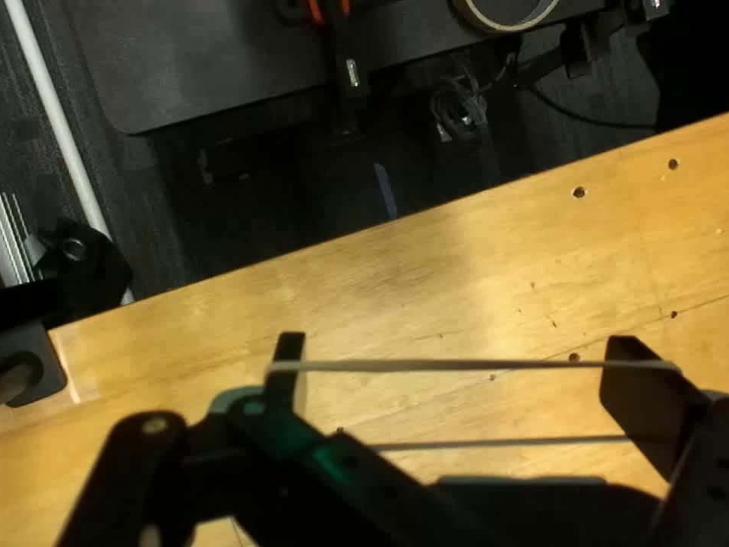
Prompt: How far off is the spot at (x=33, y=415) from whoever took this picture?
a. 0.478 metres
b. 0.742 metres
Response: a. 0.478 metres

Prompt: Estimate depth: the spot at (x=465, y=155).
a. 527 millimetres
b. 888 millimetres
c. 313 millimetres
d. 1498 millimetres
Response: d. 1498 millimetres

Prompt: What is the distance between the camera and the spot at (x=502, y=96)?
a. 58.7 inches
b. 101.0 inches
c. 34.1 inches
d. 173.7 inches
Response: a. 58.7 inches

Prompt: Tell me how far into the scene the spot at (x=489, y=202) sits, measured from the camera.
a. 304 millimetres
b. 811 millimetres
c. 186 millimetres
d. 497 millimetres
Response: d. 497 millimetres

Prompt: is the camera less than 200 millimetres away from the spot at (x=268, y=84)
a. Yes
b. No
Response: b. No

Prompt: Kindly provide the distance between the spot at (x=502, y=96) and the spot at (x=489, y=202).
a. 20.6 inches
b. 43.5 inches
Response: b. 43.5 inches

